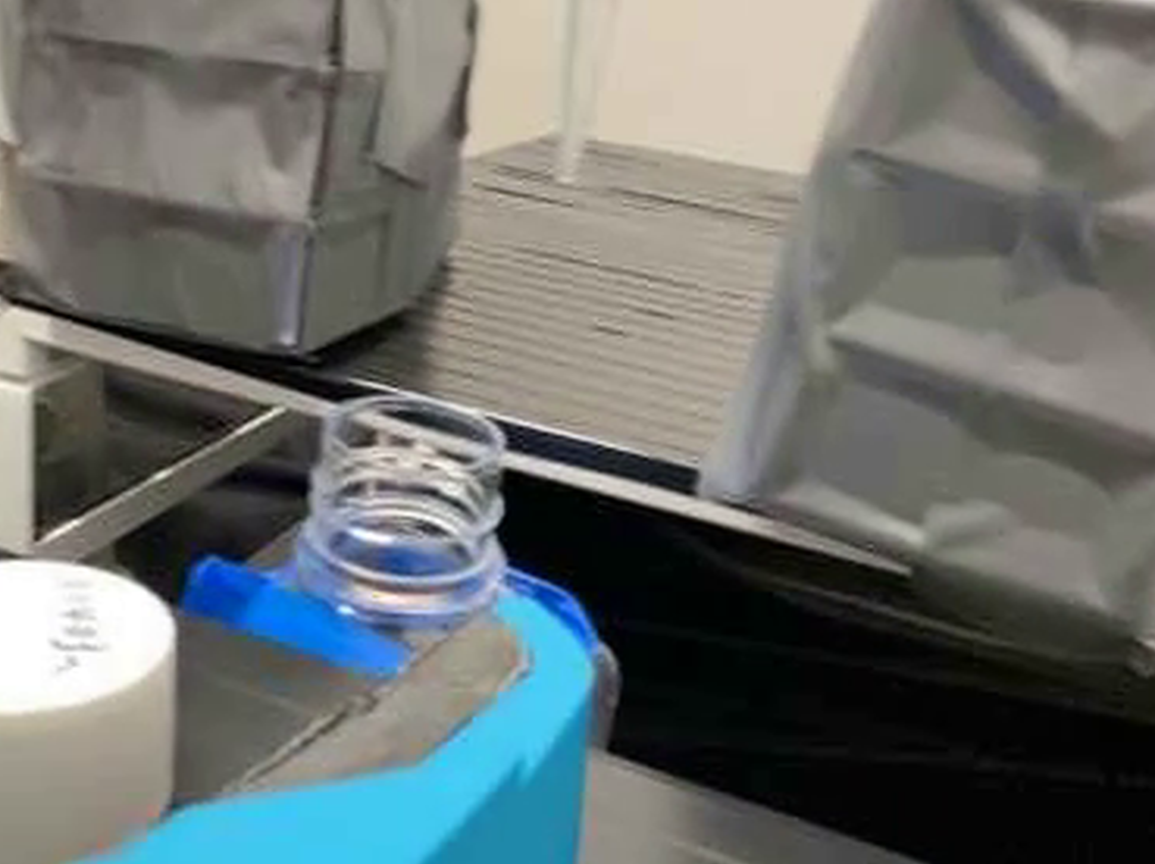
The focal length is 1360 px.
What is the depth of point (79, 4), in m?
0.34
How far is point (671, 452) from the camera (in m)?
0.33
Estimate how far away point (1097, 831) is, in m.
0.49
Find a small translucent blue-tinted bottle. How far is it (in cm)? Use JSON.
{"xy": [395, 546], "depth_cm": 25.8}
